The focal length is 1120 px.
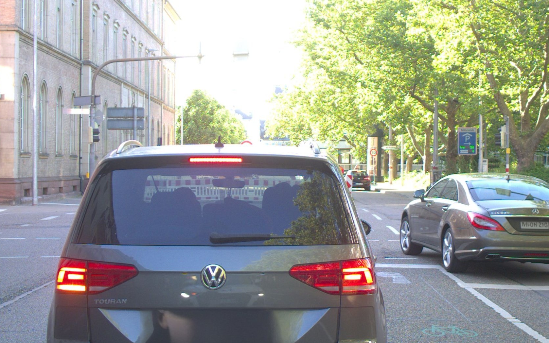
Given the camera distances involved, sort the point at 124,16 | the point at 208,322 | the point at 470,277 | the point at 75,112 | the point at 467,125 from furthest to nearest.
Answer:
the point at 467,125
the point at 124,16
the point at 75,112
the point at 470,277
the point at 208,322

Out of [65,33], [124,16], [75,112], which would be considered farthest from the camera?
[124,16]

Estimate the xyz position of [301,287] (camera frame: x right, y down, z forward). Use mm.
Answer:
(130, 551, 5337)

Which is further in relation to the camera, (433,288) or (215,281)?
(433,288)

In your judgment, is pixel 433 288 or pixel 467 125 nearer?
pixel 433 288

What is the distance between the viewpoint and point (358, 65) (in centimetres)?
6708

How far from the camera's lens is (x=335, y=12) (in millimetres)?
64437

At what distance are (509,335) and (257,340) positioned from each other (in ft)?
17.9

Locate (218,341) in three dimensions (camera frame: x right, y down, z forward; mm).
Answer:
(-265, 798, 5284)

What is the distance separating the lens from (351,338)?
545 centimetres

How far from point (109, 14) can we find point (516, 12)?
18.9m

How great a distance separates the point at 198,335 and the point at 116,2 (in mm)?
51752

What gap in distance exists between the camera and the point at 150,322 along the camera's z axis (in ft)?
17.5

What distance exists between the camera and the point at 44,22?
4071 centimetres

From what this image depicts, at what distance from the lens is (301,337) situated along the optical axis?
17.6ft

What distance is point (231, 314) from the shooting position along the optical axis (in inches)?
209

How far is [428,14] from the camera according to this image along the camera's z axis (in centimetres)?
5045

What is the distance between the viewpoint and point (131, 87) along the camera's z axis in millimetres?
60473

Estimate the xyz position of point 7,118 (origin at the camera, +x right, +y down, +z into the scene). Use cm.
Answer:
(-906, -179, 3793)

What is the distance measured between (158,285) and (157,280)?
1.2 inches

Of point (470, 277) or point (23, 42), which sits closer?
point (470, 277)

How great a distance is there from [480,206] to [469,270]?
108cm

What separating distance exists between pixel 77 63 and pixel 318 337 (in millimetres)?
42944
